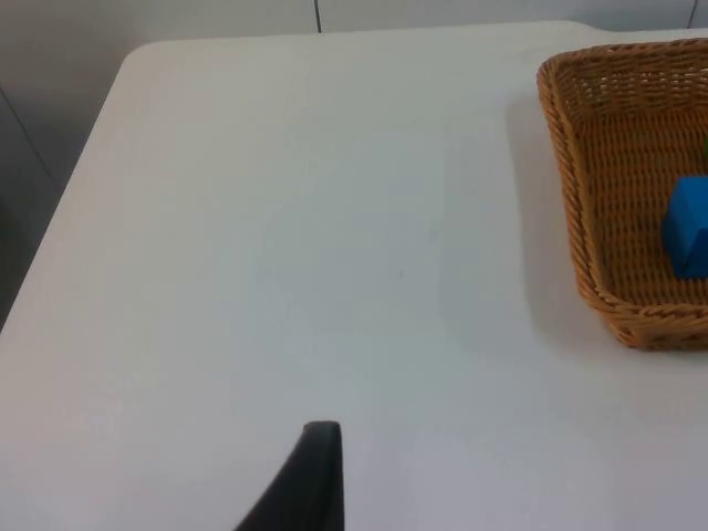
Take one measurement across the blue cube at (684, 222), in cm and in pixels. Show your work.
Physical size: about 6.9 cm
Edges: (684, 177), (684, 278)
Size in pixels = 278 - 177 = 101 px
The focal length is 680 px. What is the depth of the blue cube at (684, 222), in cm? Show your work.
Distance = focal length * physical size / size in pixels = 680 * 6.9 / 101 = 46.5 cm
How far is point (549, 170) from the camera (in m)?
0.583
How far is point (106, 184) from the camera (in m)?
0.612
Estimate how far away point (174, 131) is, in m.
0.656
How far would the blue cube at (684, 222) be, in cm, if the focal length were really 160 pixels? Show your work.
Distance = focal length * physical size / size in pixels = 160 * 6.9 / 101 = 10.9 cm
